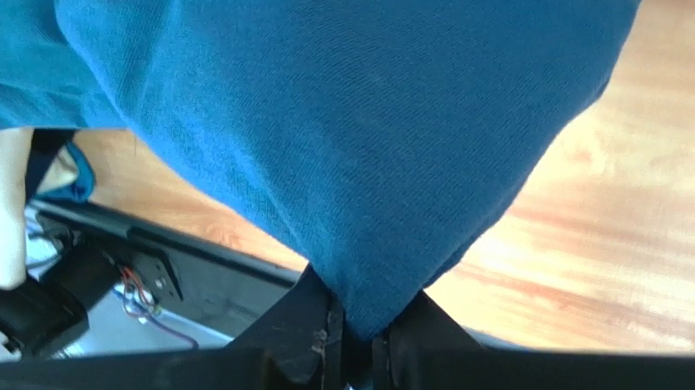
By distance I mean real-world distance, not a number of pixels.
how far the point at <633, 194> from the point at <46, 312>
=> roughly 50.6 cm
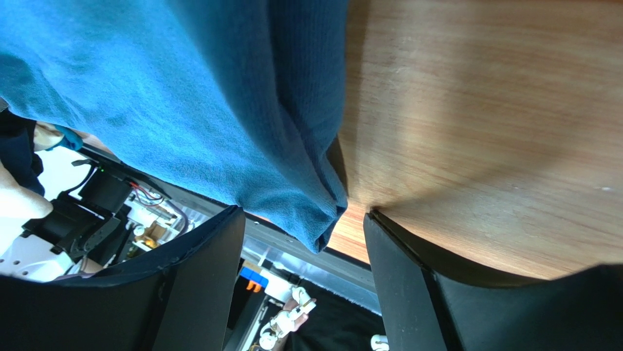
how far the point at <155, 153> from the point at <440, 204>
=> roughly 13.2 cm
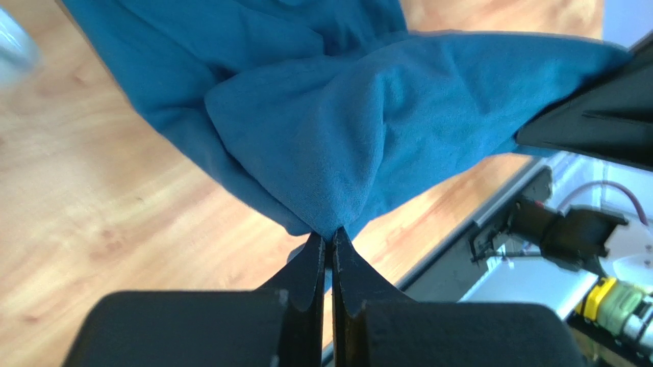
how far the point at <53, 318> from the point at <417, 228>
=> roughly 37.6 cm
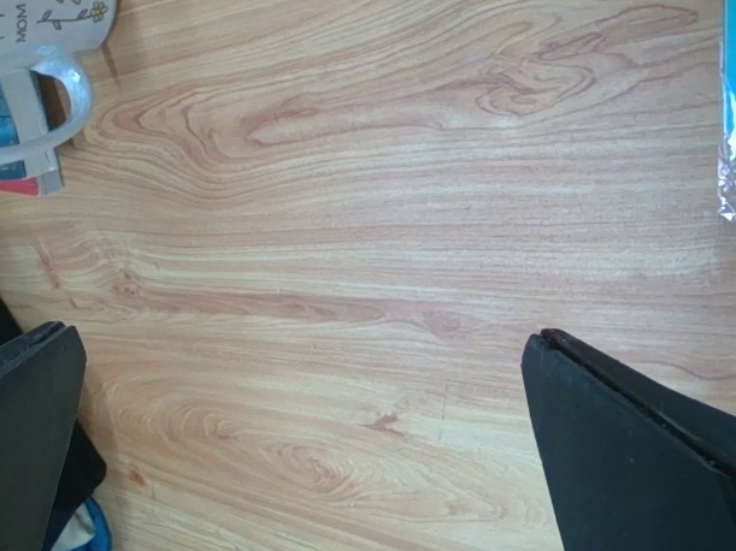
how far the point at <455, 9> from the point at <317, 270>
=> roughly 14.8 cm
